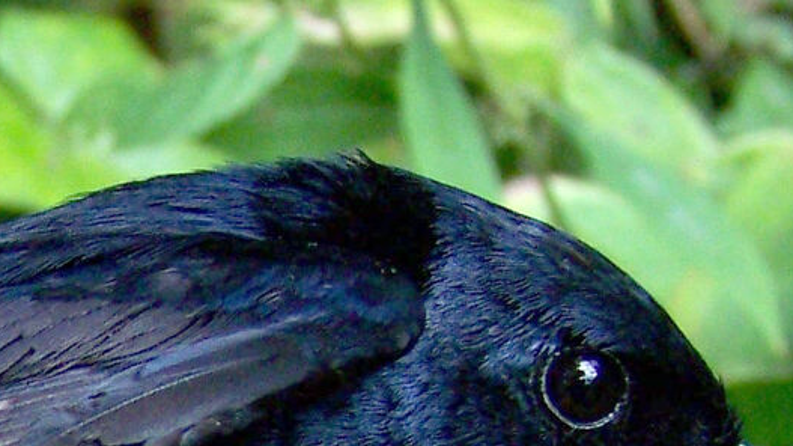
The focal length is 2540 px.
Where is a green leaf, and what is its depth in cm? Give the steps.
Pixel: (682, 259)
Opposite edges: (595, 142), (790, 368)
Span in pixels = √((790 - 595)² + (368 - 142)²) = 298 px
Physical span ≈ 2.6 cm
Distance from the camera = focal length · physical span / span in pixels = 2540 · 2.6 / 298 = 22.2 cm
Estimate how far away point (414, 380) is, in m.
0.162
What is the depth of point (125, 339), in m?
0.157
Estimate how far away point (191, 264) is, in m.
0.161
